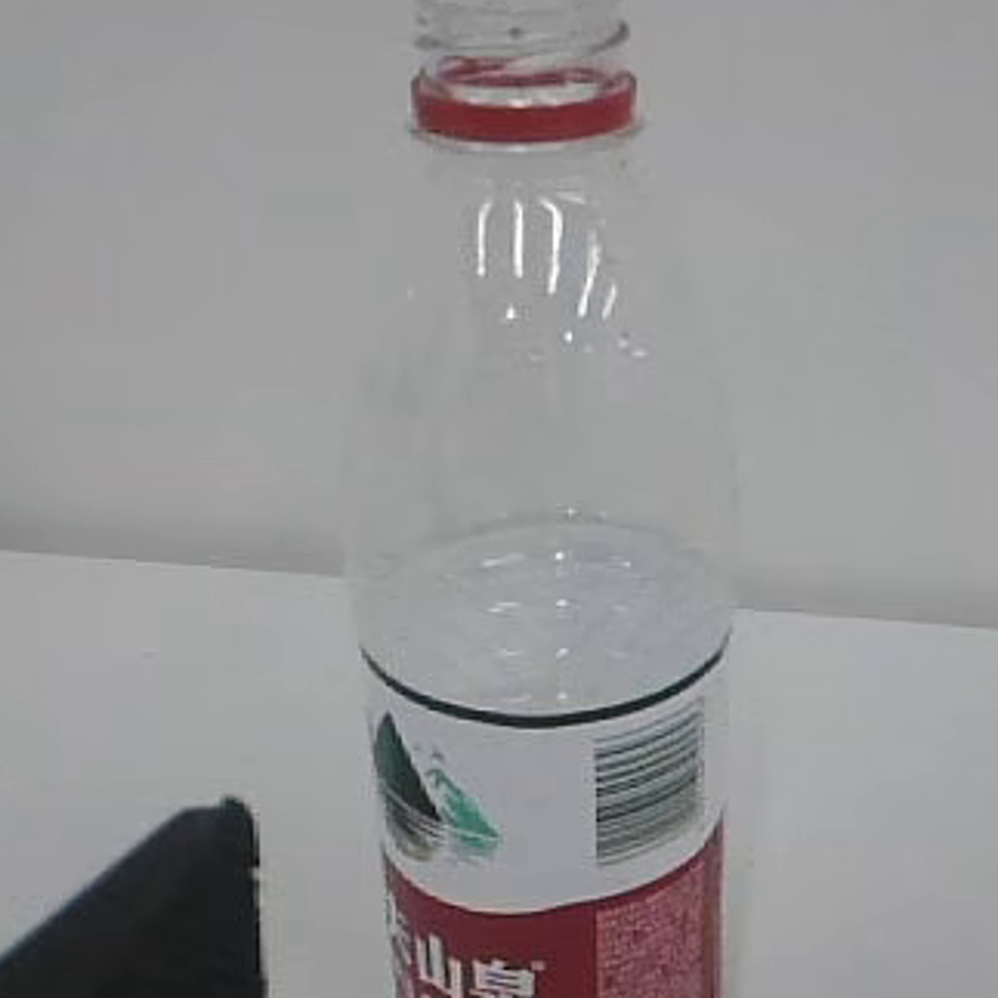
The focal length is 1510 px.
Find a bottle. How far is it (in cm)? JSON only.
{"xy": [542, 483], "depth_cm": 21.9}
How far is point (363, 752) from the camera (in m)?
0.429
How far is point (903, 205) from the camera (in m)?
0.449
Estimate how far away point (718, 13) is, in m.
0.431
